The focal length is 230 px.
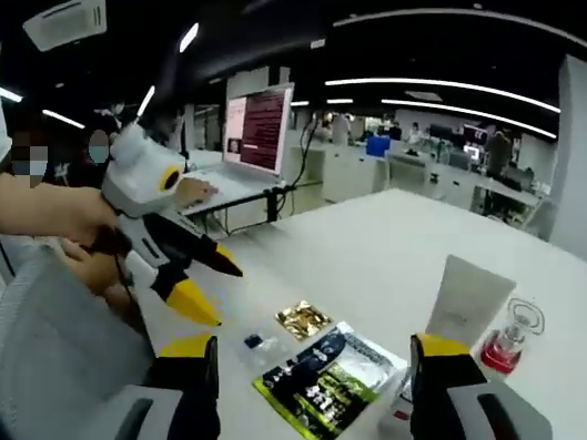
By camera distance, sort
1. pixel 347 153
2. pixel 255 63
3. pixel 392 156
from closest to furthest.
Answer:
pixel 255 63 → pixel 392 156 → pixel 347 153

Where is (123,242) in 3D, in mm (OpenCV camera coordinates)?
(-160, 17, 178)

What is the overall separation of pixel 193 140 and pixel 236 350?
5.217 m

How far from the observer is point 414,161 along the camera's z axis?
1.799 metres

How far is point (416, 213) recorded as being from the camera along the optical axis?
0.805 meters

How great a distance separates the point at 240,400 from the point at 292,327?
0.139m

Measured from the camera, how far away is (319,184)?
393.6cm

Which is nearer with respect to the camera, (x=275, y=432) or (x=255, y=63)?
(x=275, y=432)

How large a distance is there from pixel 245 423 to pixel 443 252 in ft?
1.911

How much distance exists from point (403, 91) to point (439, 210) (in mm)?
5080

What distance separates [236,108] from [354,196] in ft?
7.642

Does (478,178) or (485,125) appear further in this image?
(485,125)

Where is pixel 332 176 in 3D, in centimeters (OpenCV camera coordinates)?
(50.7, -57.7, 305.1)

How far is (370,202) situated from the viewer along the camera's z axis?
90.4 cm

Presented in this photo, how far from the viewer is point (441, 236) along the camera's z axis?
0.614 meters

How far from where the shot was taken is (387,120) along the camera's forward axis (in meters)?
5.090

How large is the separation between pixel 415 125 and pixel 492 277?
224.92 inches

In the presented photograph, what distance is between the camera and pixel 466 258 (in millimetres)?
485

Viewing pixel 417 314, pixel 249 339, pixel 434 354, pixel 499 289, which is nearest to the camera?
pixel 434 354

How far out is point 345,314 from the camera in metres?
0.343

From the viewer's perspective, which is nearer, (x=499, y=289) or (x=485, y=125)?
(x=499, y=289)

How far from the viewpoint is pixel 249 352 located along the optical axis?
0.274m

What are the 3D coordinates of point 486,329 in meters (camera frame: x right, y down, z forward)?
(0.156, 0.088, 0.127)
